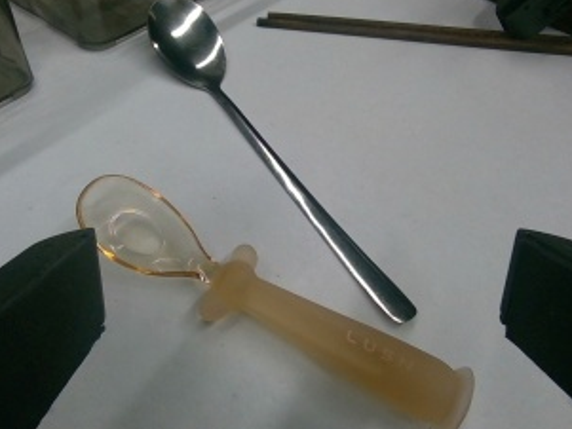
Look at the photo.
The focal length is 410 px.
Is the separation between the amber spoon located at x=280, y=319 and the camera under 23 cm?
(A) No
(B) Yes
B
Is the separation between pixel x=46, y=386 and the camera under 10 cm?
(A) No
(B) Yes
B
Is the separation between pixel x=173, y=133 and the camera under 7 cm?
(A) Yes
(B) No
B
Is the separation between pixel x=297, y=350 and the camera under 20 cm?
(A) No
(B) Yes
B
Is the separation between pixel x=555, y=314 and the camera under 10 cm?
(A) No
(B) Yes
B
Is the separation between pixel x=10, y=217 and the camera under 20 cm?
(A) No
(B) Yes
B
